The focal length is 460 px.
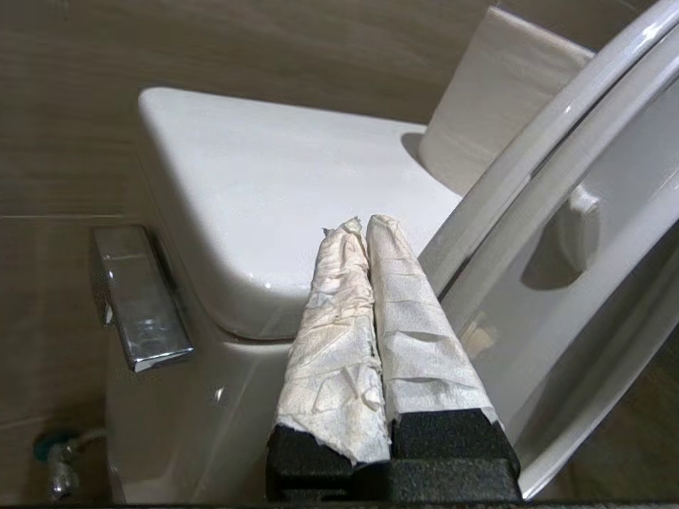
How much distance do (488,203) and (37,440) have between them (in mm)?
638

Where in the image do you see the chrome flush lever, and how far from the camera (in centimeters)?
(138,296), 19.4 centimeters

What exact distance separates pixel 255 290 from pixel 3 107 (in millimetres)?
266

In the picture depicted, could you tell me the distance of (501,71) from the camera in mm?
264

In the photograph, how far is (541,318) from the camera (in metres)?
0.178

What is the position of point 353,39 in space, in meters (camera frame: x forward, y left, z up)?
(0.403, -0.012, 0.186)

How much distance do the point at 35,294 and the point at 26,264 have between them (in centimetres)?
3.9

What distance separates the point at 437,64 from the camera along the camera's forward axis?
47.2cm

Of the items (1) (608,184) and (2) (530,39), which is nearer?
(1) (608,184)

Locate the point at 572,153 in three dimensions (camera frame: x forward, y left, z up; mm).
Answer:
(144, -71, 31)

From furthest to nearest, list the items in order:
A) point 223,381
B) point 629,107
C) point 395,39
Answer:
1. point 395,39
2. point 223,381
3. point 629,107

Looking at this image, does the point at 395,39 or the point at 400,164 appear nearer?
the point at 400,164

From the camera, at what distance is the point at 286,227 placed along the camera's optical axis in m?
0.194

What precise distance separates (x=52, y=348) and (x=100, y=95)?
0.284 metres

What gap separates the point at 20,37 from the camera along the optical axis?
283 mm

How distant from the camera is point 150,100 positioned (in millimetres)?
237

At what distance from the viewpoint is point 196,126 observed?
9.19 inches

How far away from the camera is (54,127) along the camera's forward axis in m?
0.326
